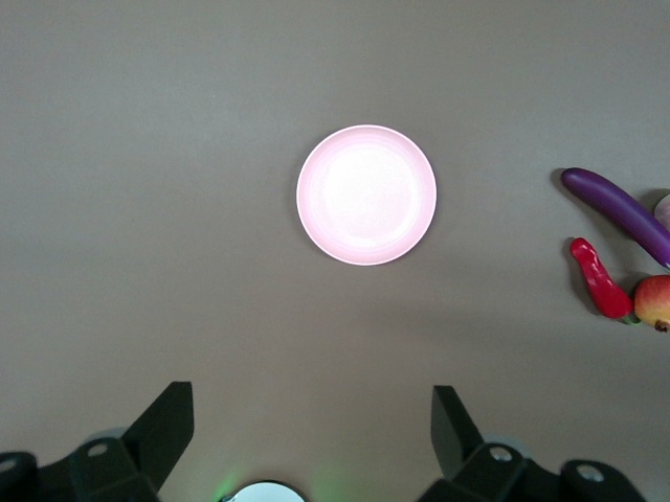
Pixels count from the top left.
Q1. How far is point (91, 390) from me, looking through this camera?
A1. 0.67 m

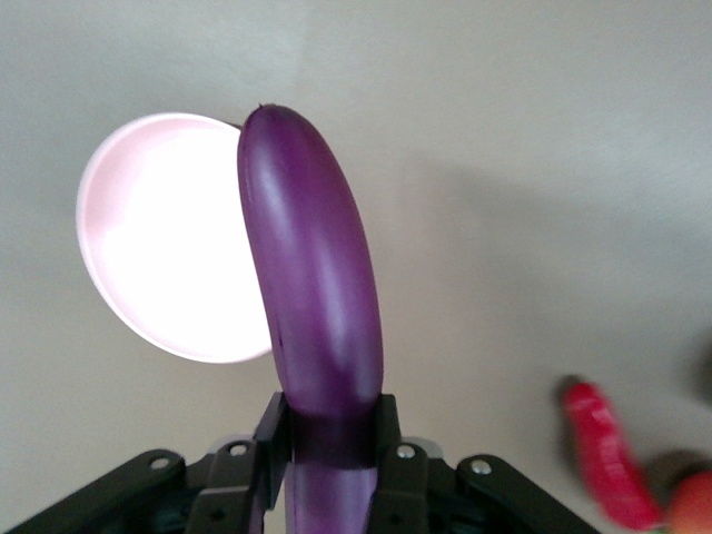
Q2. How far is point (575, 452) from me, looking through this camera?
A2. 0.36 m

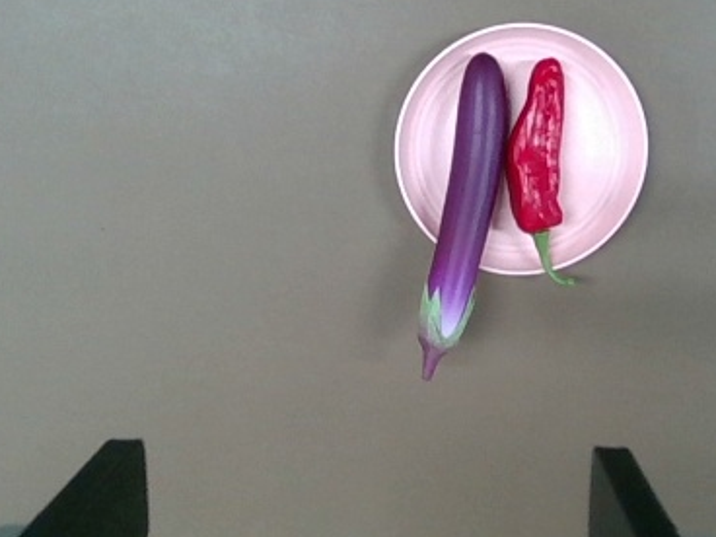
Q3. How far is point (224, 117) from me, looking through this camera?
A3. 0.62 m

